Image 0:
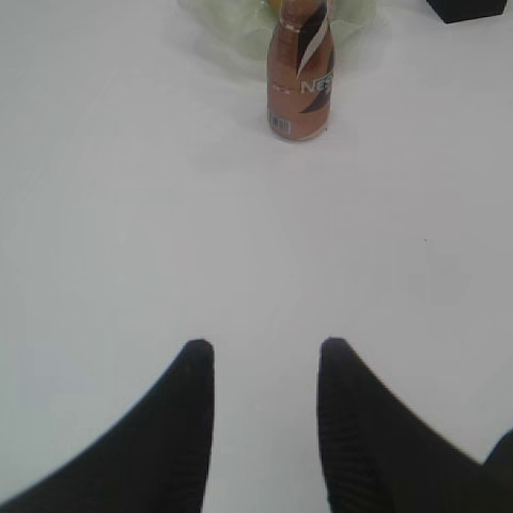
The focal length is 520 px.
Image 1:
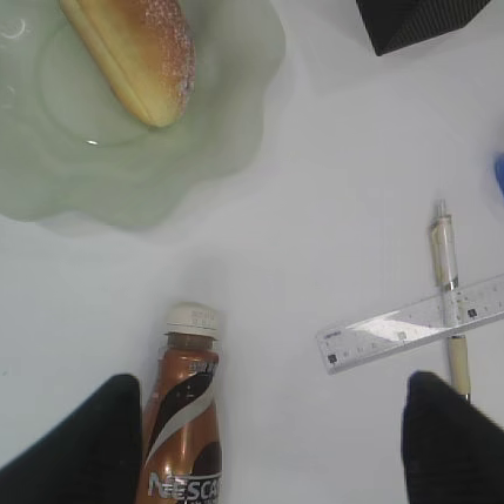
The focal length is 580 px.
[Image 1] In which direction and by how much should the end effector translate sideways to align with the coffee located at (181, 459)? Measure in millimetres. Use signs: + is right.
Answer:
-49
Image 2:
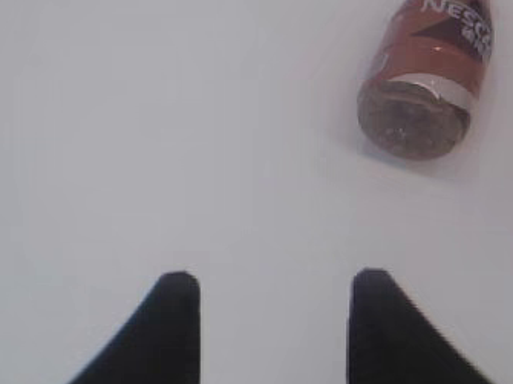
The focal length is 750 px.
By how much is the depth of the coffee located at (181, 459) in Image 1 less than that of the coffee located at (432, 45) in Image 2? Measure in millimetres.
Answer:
56
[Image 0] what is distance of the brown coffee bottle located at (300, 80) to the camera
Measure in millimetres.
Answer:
436
